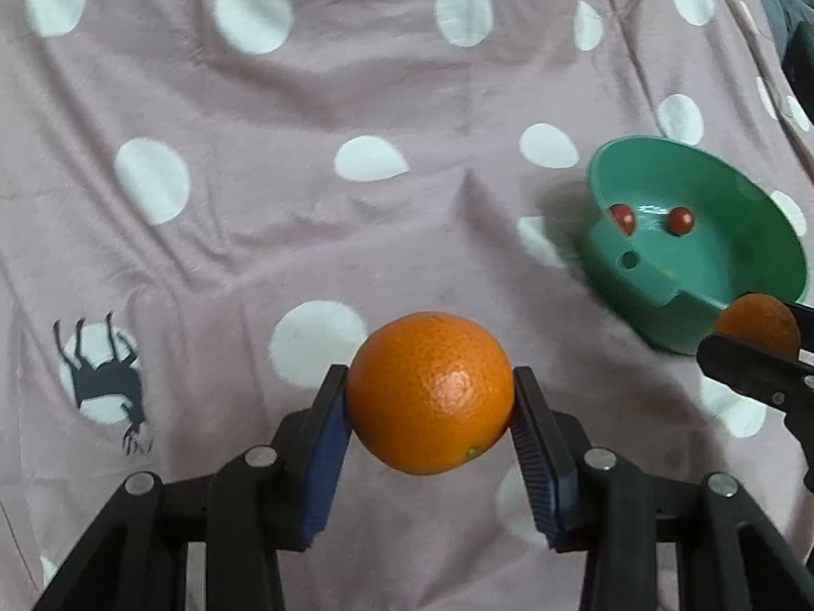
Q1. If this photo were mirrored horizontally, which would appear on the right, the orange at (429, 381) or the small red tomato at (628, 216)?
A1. The orange

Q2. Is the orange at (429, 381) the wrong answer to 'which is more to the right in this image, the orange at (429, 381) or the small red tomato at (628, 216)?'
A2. Yes

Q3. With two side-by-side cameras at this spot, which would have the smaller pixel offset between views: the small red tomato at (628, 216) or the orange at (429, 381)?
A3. The small red tomato

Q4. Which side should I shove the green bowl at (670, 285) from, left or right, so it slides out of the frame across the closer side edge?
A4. Left

